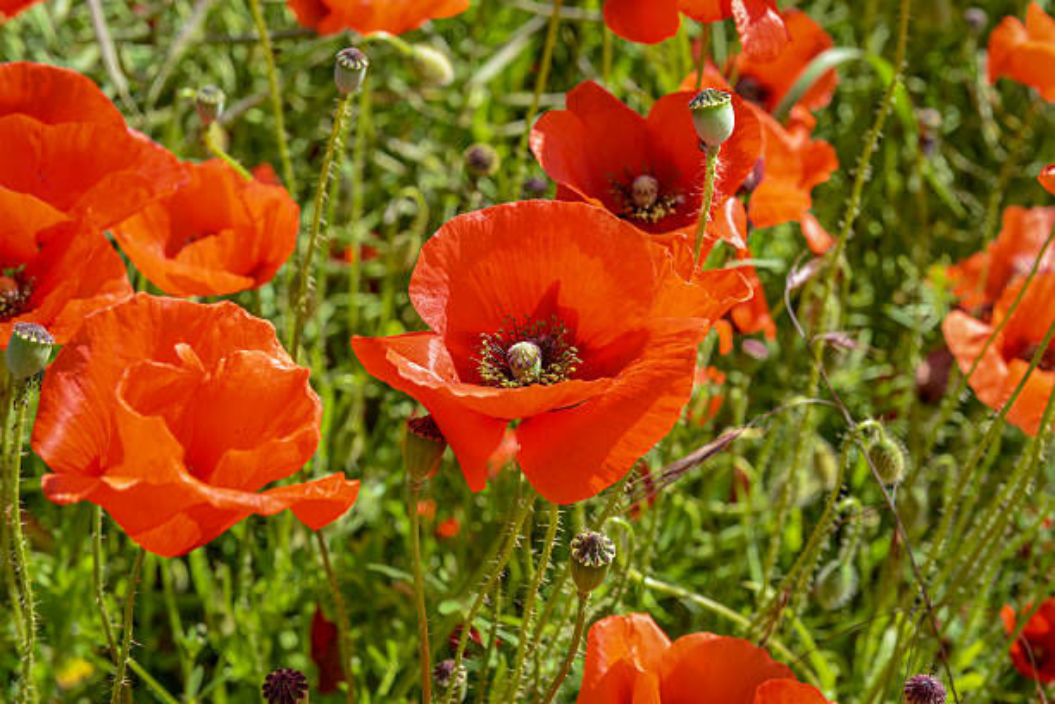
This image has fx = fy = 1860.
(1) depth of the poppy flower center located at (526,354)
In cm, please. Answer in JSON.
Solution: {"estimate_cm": 37.2}
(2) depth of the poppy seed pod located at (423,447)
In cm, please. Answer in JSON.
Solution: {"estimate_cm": 37.2}
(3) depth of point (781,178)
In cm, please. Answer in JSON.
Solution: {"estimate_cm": 50.8}
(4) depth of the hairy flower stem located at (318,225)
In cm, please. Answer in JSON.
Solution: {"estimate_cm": 43.2}
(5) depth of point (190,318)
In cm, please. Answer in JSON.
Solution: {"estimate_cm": 36.8}
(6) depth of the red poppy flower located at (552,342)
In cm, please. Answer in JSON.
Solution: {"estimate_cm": 39.2}
